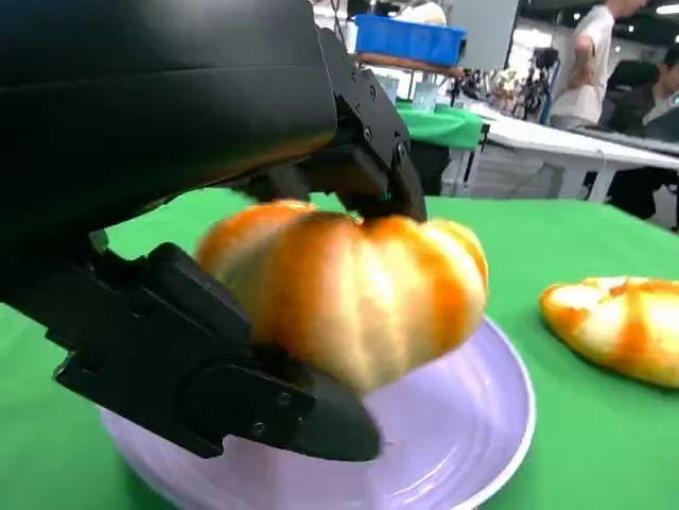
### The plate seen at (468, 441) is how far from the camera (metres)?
0.177 m

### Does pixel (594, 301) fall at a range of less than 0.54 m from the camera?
yep

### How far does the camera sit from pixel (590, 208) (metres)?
0.598 m

